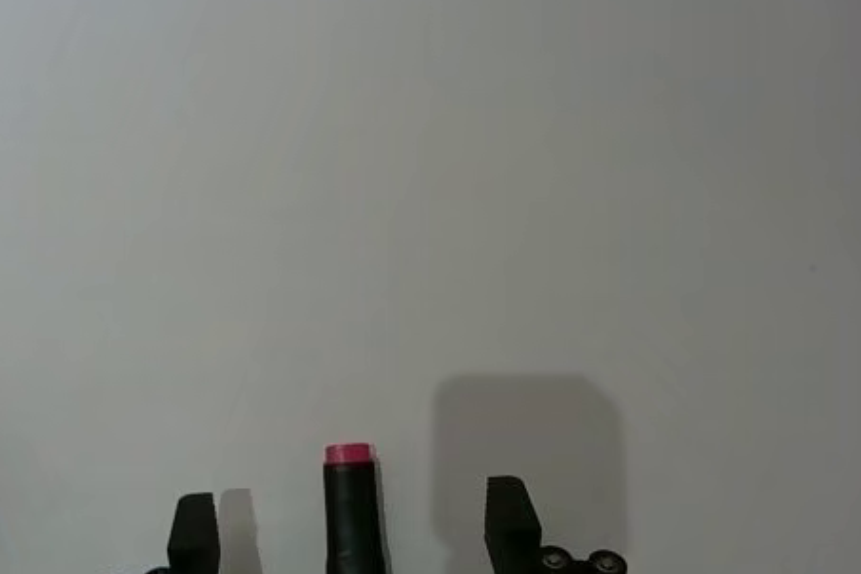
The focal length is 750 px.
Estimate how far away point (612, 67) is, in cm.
26.4
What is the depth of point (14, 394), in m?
0.228
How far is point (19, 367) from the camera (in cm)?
23.0
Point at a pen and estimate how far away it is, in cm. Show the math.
Position in the image: (350, 527)
Opposite edges: (327, 555), (388, 554)
Span in the image = √((388 - 327)² + (555 - 554)²) = 61 px
Actual span ≈ 1.7 cm
Distance = focal length × actual span / span in the image = 750 × 1.7 / 61 = 20.9 cm
